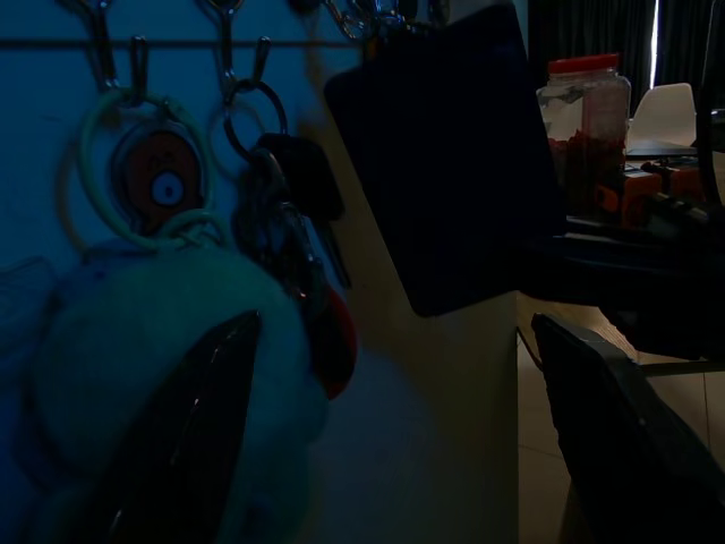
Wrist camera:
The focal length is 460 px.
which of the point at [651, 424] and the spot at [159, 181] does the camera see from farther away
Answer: the spot at [159, 181]
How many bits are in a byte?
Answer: Eight bits.
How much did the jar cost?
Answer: Can't tell from the photo.
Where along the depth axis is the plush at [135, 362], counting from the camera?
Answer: 3.6 inches
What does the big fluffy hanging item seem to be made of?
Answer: It seems to be made of soft, plush fabric.
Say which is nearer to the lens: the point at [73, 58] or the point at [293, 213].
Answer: the point at [73, 58]
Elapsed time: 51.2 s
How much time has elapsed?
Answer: The elapsed time is 51.2 seconds.
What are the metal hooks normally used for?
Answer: They are used for hanging things such as keys.
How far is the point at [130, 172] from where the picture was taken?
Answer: 4.3 inches
